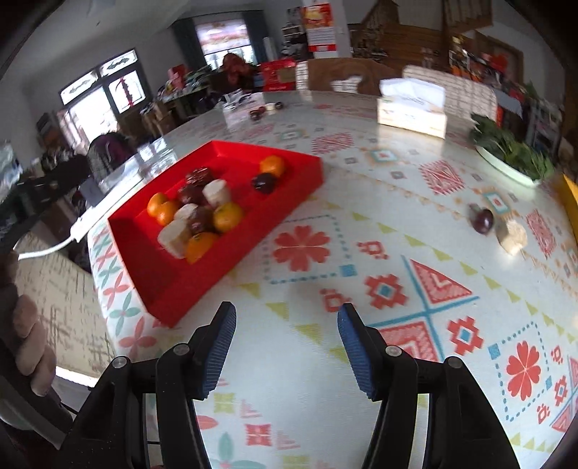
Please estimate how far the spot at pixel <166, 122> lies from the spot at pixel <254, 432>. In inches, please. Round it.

185 in.

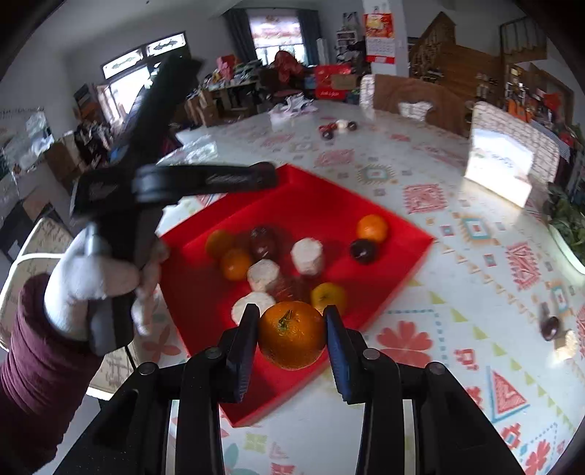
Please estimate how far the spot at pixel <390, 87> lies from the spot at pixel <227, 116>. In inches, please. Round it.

153 in.

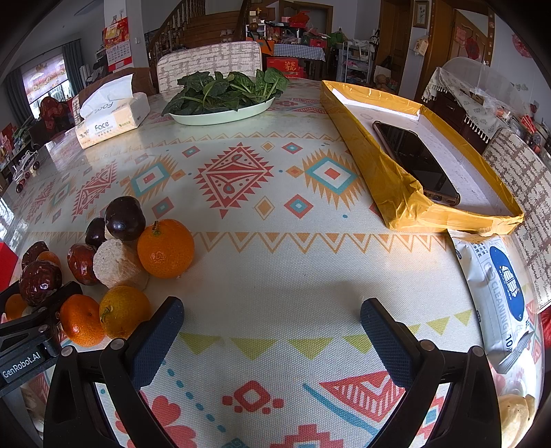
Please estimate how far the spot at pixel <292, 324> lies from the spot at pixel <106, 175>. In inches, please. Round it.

11 in.

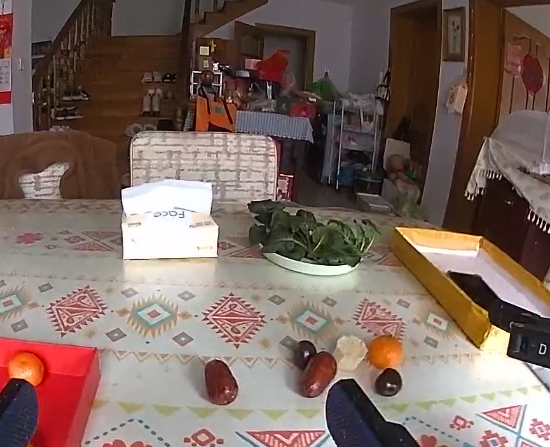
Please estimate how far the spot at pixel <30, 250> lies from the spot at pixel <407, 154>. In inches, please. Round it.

152 in.

